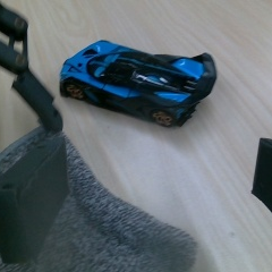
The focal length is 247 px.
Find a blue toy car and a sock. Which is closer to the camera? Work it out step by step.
Blue toy car: pixel (140, 80), depth ≈ 21.0 cm
Sock: pixel (92, 225), depth ≈ 14.6 cm
Compare the depths: 14.6 < 21.0
Answer: sock
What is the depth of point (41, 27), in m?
0.327
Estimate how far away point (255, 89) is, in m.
0.234
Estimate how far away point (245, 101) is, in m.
0.226
